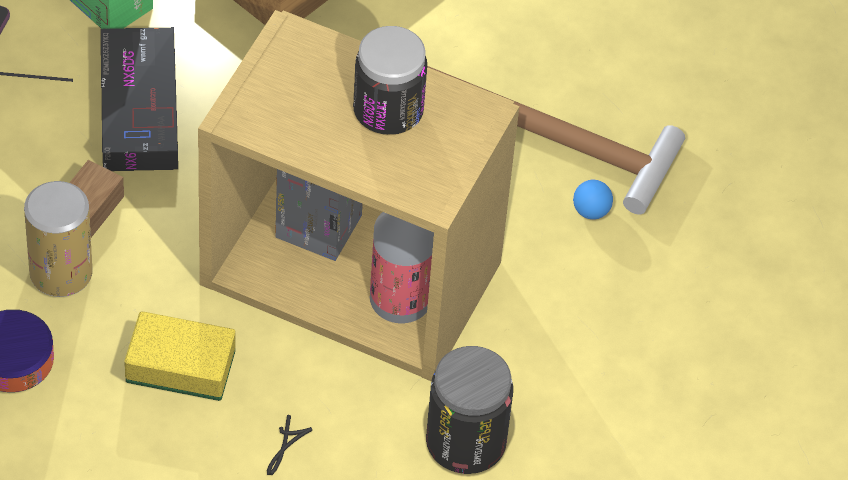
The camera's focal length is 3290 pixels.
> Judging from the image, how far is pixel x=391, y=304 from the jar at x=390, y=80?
0.32 m
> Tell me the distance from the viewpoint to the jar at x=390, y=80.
3.18 m
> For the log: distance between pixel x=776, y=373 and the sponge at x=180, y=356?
0.62 m
